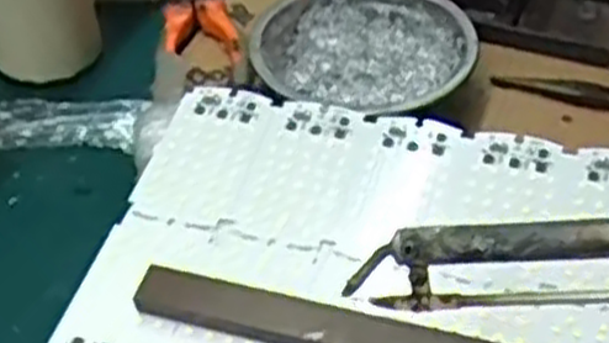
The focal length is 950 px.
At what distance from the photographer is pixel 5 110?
55.0cm

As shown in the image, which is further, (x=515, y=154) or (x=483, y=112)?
(x=483, y=112)

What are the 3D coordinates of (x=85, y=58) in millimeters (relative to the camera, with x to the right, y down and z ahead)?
(-133, -69, 583)

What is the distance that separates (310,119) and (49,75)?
0.605 feet

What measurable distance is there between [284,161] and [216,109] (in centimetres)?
5.0

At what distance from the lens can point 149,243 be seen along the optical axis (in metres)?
0.431

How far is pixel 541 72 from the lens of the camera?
57.5 cm

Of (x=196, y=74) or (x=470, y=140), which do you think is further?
(x=196, y=74)

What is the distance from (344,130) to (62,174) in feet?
0.537

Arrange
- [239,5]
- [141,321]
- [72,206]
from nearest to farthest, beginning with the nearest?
[141,321] → [72,206] → [239,5]

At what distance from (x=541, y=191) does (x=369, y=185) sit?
0.263 ft

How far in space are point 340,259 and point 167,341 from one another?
84 millimetres

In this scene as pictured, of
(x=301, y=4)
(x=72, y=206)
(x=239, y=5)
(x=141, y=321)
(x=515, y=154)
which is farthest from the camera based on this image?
(x=239, y=5)

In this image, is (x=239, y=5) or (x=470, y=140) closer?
(x=470, y=140)

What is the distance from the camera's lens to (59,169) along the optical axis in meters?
0.526

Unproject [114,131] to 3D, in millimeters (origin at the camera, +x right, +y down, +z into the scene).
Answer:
(-107, -22, 535)

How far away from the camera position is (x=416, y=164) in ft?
1.485

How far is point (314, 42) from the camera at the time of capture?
564mm

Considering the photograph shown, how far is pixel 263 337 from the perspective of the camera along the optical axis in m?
0.391

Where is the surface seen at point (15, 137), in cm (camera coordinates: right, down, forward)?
(-16.4, -1.9, 54.3)

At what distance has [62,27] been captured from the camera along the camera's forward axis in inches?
21.83

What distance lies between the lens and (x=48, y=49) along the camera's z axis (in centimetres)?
56.1

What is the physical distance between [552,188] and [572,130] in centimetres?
11.7
